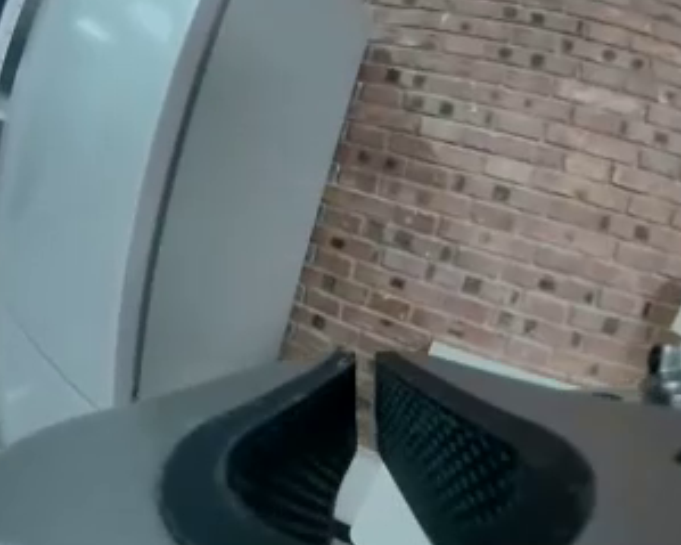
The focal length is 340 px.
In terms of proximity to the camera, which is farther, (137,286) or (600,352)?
(600,352)

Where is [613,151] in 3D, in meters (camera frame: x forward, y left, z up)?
(0.639, -0.651, 0.251)

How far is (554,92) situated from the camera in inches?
25.95

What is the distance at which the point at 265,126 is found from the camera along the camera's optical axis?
0.525 metres

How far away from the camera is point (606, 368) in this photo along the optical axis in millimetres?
739

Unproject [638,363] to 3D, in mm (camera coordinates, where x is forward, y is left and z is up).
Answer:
(708, -727, -272)

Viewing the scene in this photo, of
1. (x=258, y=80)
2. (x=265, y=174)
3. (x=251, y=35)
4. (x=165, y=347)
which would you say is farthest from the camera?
(x=265, y=174)

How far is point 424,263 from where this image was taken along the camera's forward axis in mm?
855

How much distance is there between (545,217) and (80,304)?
906 millimetres

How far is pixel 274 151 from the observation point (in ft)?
1.903

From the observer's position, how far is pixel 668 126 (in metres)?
0.574

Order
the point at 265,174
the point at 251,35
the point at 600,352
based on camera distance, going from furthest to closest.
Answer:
the point at 600,352, the point at 265,174, the point at 251,35

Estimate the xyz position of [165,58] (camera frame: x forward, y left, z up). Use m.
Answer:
(0.313, 0.204, 0.229)

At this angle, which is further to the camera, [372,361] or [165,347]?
[372,361]

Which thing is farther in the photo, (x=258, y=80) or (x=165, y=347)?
(x=165, y=347)

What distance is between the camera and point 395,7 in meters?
0.748

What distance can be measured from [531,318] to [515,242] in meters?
0.190

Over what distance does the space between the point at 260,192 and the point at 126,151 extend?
10.50 inches

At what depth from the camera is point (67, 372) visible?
460mm

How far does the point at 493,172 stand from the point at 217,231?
24.82 inches

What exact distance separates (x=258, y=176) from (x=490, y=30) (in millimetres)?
696

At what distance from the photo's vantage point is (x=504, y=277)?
2.597 ft

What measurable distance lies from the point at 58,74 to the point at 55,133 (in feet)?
0.333
